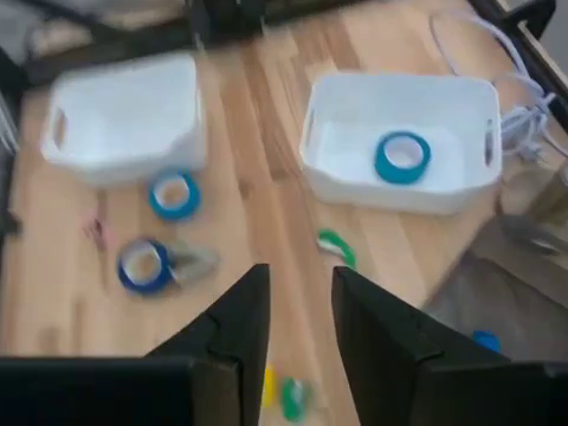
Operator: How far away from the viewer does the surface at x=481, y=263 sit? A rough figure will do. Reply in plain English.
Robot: Somewhere near 416mm.
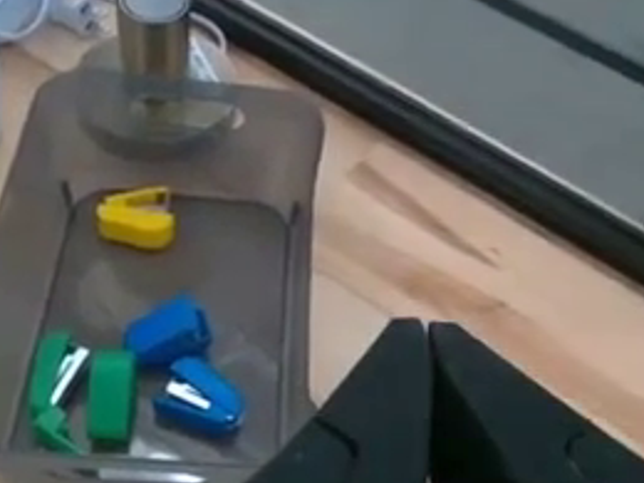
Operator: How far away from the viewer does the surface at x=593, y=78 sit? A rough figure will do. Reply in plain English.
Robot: Somewhere near 1991mm.
